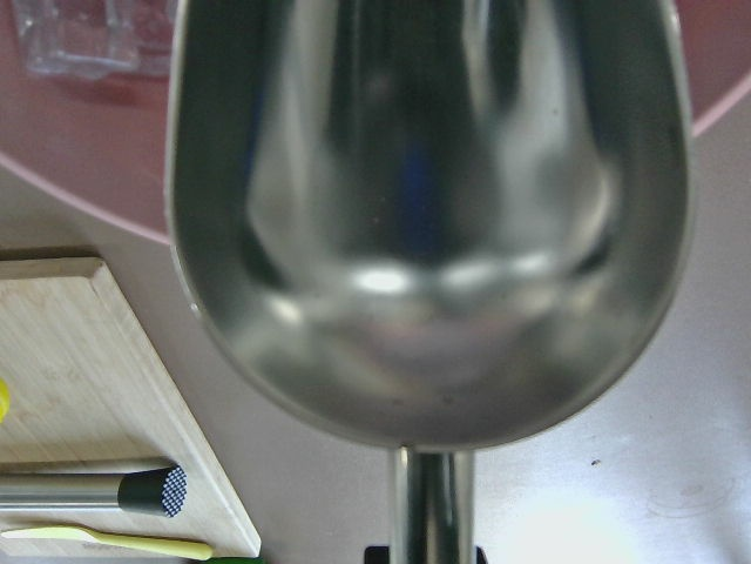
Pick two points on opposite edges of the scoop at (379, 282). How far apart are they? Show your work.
Real span ≈ 9.5 cm
Endpoints: (184, 282), (676, 282)
Span in pixels = 676 − 184 = 492 px
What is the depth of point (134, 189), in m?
0.150
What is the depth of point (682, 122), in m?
0.103
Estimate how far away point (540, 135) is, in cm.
12.2
